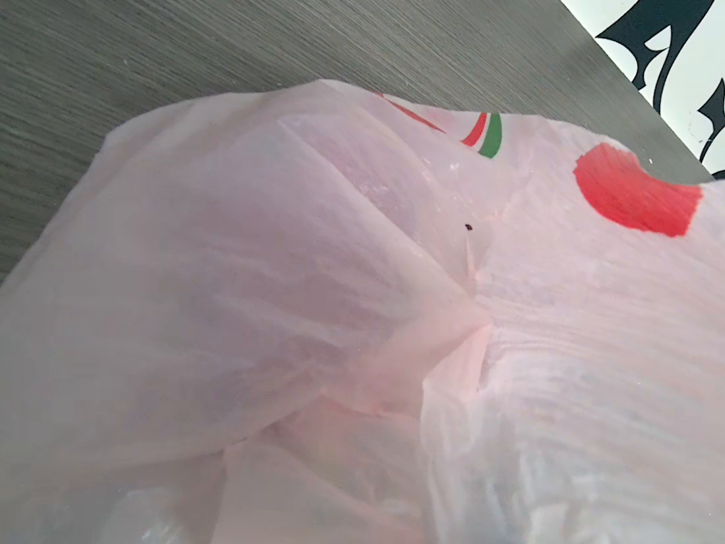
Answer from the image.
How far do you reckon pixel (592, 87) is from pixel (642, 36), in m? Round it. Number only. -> 0.15
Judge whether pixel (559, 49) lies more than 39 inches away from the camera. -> no
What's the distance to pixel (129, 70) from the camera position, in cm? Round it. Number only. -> 21
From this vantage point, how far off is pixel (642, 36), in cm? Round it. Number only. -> 51
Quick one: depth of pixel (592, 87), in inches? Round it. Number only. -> 18
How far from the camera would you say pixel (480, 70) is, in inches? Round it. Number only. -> 14
